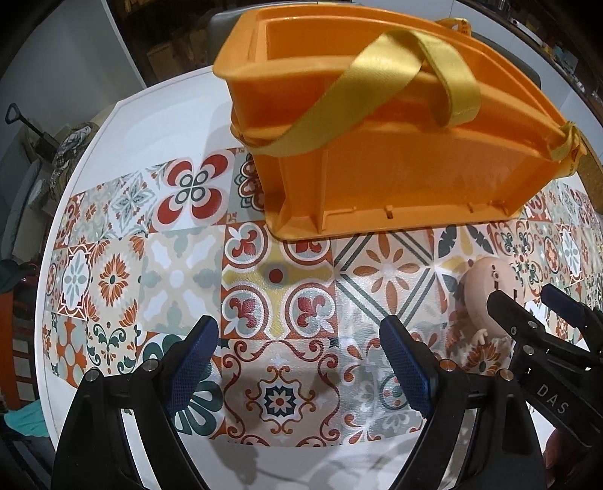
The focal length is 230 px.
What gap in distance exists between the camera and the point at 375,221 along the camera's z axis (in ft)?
0.585

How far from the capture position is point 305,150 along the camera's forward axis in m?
0.092

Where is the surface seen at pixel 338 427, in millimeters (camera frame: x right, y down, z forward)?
(30, 132, 142)

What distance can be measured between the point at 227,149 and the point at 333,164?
172 mm

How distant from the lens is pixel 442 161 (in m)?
0.113

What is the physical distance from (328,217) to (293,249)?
1.54 inches

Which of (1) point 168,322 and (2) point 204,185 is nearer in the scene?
(1) point 168,322

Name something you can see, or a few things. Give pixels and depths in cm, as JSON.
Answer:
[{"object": "toy", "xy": [486, 287], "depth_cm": 13.6}, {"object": "bin", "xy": [396, 170], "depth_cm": 12.6}, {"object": "tablecloth", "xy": [170, 271], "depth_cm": 19.1}]

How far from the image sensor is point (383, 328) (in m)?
0.110

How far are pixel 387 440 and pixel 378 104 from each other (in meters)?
0.218

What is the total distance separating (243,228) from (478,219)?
22.7cm

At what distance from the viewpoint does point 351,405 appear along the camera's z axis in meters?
0.148

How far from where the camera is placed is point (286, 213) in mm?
171

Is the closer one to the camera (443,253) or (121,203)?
(443,253)

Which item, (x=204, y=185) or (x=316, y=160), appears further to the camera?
(x=204, y=185)

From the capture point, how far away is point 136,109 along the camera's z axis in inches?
12.21

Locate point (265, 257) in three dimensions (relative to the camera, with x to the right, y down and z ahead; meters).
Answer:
(-0.028, 0.001, 0.190)

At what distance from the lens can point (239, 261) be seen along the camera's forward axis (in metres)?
0.190
